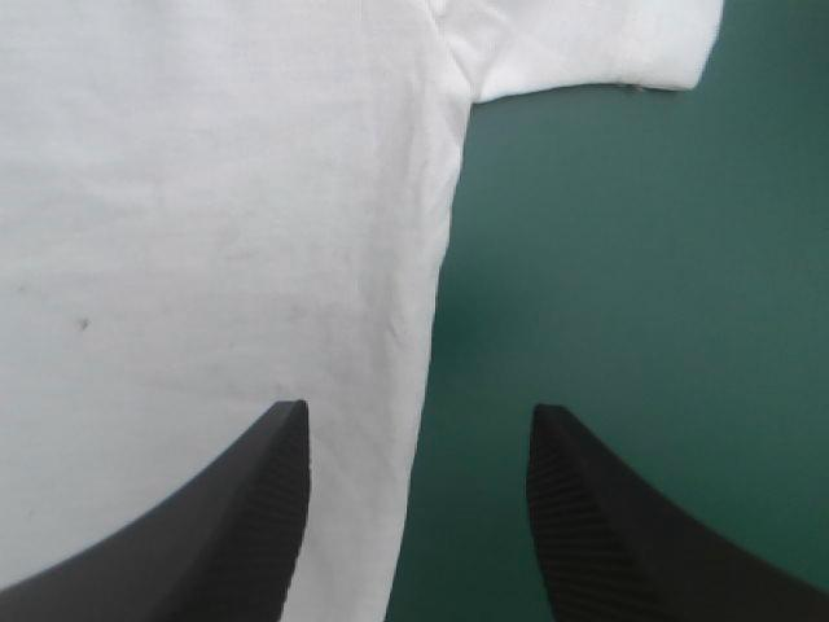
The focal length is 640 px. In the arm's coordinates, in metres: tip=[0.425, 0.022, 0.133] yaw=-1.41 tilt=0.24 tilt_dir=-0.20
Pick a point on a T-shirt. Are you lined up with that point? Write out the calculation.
T-shirt: pixel (228, 171)
Spot straight below the gripper: (401, 376)
Offset right in the picture: about -0.044 m
Offset up in the picture: about 0.053 m
Picture right, in the arm's axes = (cos(yaw), sin(yaw)) = (cos(-1.41), sin(-1.41)) = (0.160, -0.987)
Picture up, in the arm's axes = (-sin(yaw), cos(yaw)) = (0.987, 0.160)
Move = offset right * picture right + offset up * picture up = -0.044 * (0.160, -0.987) + 0.053 * (0.987, 0.160) = (0.045, 0.052) m
Goal = tip + move = (0.425, 0.022) + (0.045, 0.052) = (0.470, 0.074) m
Length of the move = sqrt(0.045^2 + 0.052^2) = 0.069 m
Lined up (within 0.02 m)? 0.069 >= 0.02, so no
